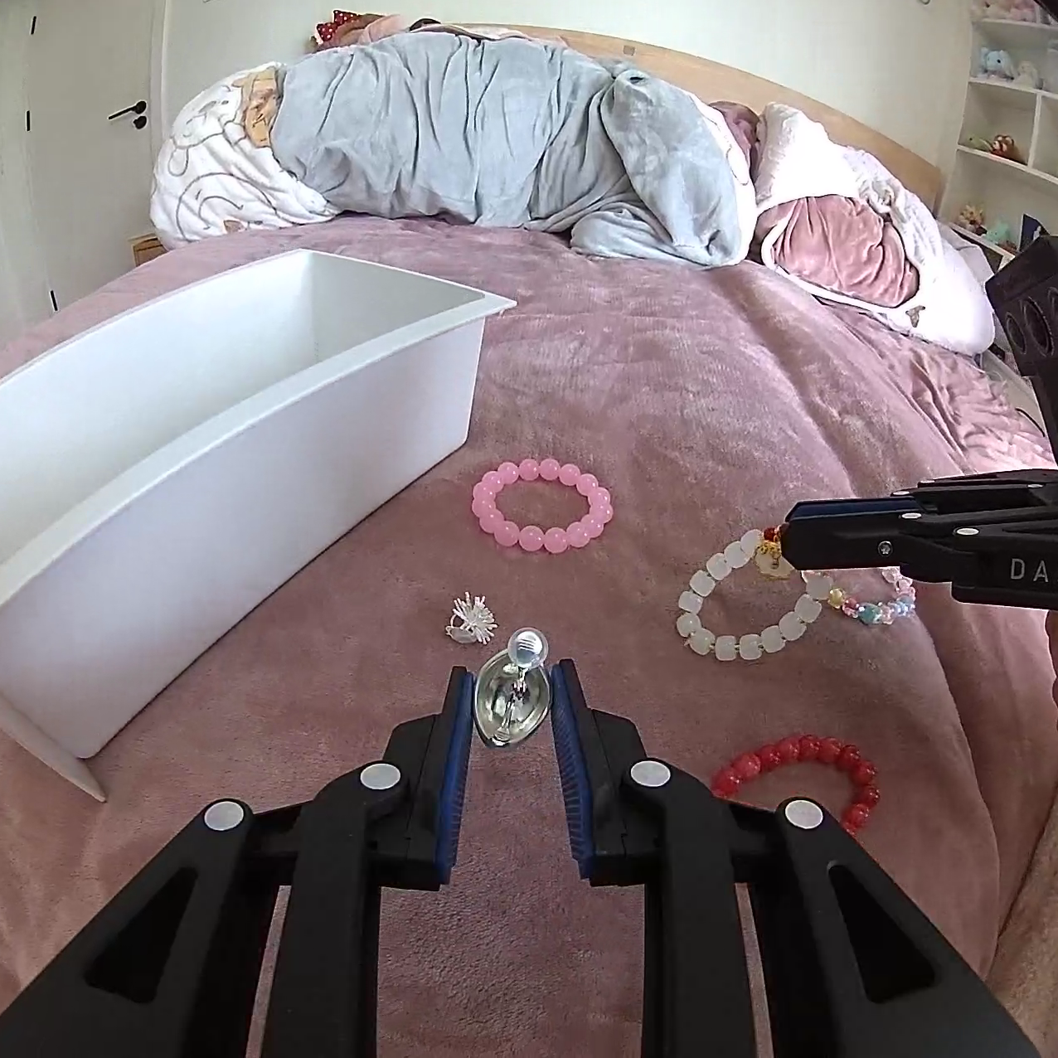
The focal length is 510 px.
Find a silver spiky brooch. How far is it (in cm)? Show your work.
Location: (474, 623)
Opposite edges: (466, 644), (480, 596)
Apparent size = sqrt((480 - 466)**2 + (644 - 596)**2) = 50 px
True size ~ 2.1 cm
Distance = focal length * true size / apparent size = 510 * 2.1 / 50 = 21.4 cm
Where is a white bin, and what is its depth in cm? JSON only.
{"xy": [209, 478], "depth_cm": 14.6}
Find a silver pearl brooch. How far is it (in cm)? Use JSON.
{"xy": [512, 702], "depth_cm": 11.5}
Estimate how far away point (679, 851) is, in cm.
6.0
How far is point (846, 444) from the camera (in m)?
0.326
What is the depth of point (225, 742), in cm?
15.9
